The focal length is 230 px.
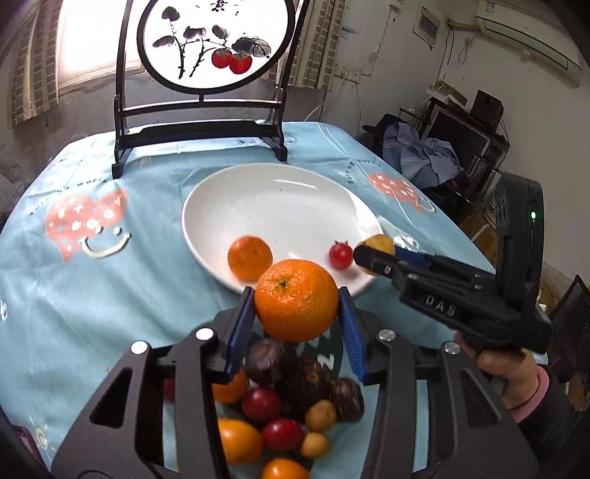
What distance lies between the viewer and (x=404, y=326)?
224mm

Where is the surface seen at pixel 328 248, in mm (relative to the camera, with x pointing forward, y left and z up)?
(288, -43, -18)

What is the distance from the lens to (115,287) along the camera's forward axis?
0.177 metres

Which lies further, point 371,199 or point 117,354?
point 371,199

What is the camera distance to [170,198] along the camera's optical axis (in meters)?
0.295

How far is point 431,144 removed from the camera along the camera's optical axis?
1089mm

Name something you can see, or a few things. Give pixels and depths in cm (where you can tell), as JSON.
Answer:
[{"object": "plate", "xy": [280, 207], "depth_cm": 33.0}, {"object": "large orange mandarin", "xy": [297, 299], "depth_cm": 10.0}, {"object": "black framed round screen", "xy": [206, 47]}, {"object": "light blue patterned cloth", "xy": [93, 276]}, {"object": "small mandarin", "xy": [249, 258], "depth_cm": 20.9}, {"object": "cherry tomato", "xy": [340, 255], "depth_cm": 25.0}]

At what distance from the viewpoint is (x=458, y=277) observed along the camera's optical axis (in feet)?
0.520

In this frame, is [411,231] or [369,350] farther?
[411,231]

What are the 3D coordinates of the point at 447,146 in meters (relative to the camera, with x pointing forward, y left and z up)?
(1.061, -0.911, 0.526)

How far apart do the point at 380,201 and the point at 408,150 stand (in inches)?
33.12

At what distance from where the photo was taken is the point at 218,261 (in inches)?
8.98

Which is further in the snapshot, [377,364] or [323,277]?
[323,277]

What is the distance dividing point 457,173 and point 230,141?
1066mm

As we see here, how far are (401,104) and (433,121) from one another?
0.825ft

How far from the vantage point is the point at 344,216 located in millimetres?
342

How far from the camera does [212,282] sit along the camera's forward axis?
219 mm

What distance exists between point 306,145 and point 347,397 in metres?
0.533
